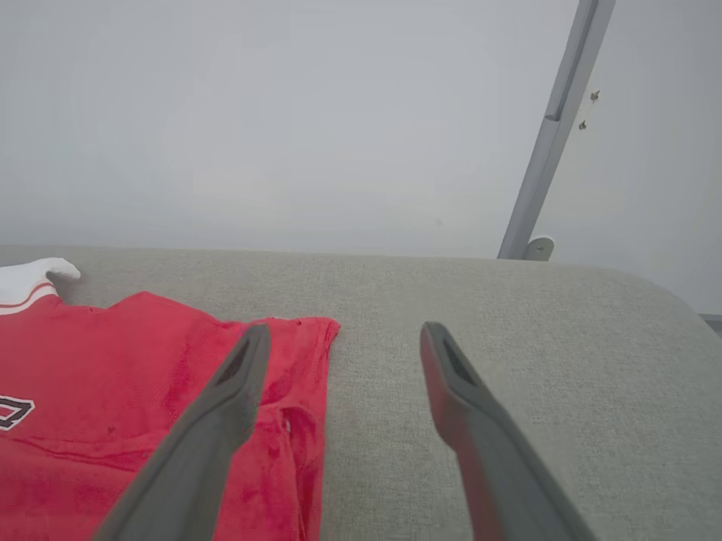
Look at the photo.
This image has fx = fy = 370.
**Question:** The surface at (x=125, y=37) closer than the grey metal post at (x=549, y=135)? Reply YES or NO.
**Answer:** YES

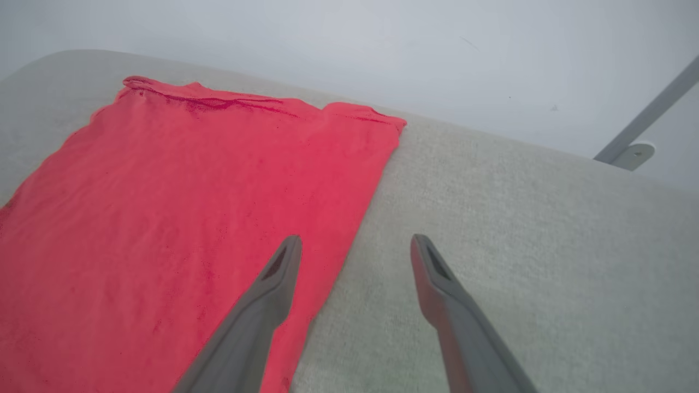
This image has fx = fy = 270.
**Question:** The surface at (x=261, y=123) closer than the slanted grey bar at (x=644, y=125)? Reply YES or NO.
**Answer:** YES

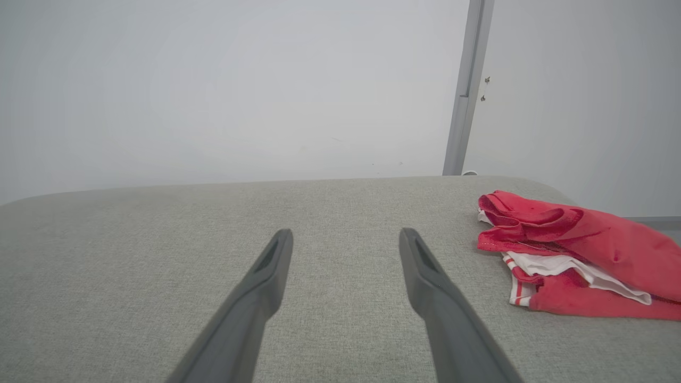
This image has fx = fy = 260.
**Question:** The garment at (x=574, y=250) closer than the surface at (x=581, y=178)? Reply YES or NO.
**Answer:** YES

